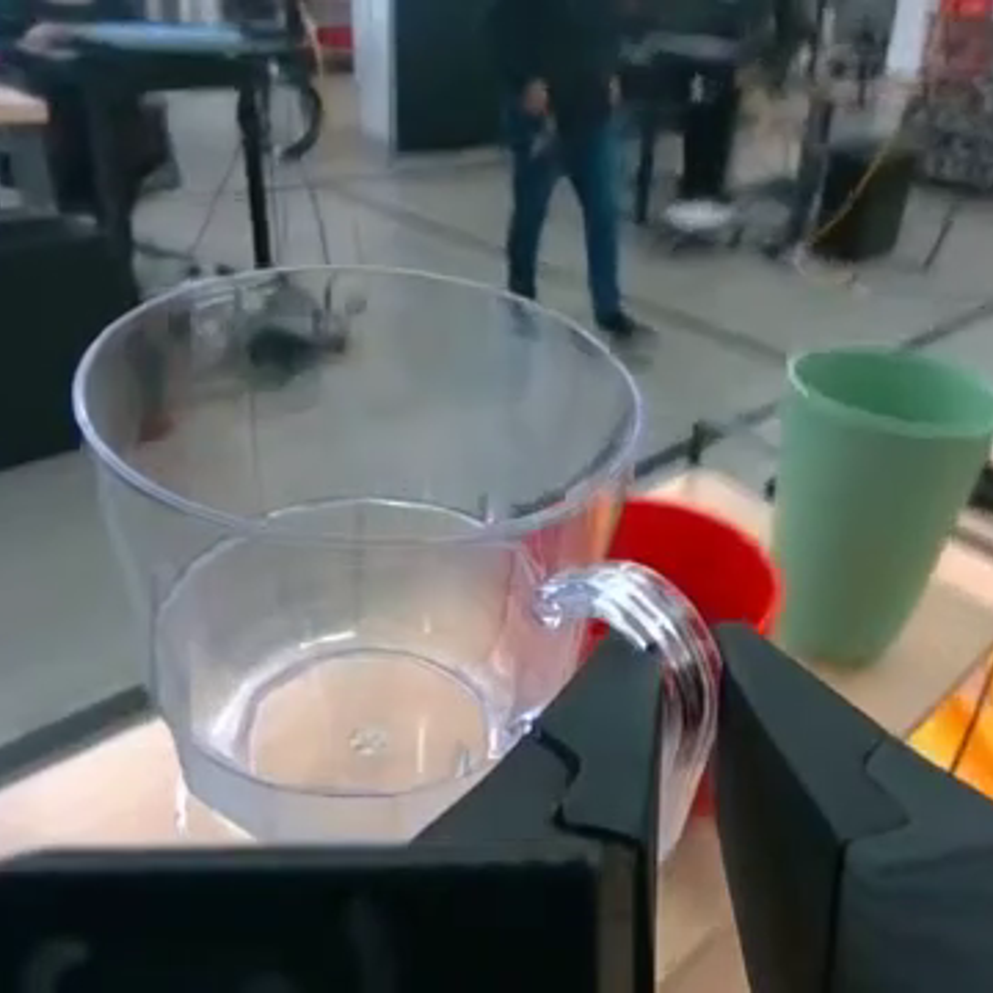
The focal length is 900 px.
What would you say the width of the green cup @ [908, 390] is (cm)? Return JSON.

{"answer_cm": 6.8}

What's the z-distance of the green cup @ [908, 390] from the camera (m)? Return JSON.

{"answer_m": 0.383}

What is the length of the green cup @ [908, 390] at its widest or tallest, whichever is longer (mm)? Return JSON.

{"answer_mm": 139}

